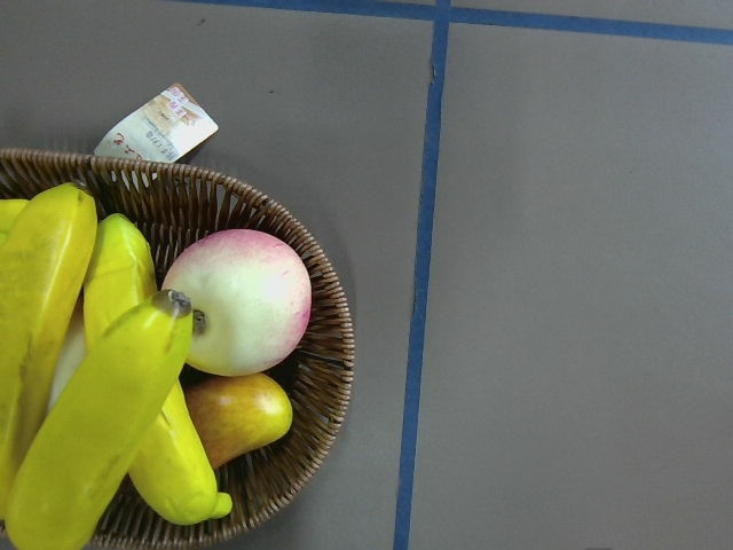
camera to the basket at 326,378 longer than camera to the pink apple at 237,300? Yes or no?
Yes
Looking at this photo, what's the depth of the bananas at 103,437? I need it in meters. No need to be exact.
About 0.22 m from the camera.
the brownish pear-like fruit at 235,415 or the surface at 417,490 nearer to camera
Looks like the brownish pear-like fruit at 235,415.
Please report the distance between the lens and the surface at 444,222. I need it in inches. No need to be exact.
Roughly 14 in from the viewpoint.
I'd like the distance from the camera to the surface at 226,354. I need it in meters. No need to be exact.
The depth is 0.28 m.
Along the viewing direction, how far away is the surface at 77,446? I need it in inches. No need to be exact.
Roughly 9 in.
